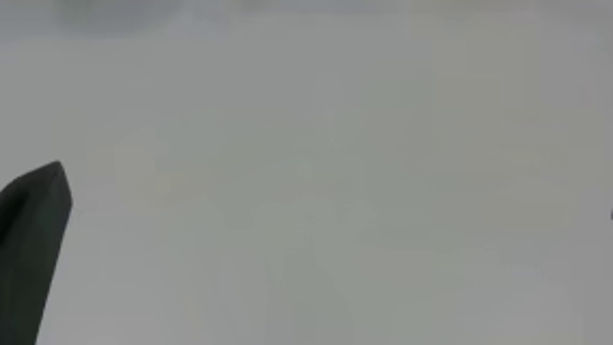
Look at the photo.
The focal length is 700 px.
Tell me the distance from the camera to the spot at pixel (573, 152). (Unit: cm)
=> approx. 36.7 centimetres
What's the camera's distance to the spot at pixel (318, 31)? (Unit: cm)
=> approx. 46.5 centimetres
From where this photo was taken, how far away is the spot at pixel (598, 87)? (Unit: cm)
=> approx. 41.7 centimetres
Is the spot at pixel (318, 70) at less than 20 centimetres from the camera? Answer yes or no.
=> no
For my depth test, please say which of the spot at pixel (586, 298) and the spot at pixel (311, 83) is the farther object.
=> the spot at pixel (311, 83)
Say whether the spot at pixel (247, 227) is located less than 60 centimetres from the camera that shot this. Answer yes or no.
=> yes
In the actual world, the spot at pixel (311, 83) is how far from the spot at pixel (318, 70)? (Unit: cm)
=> approx. 1.5 centimetres
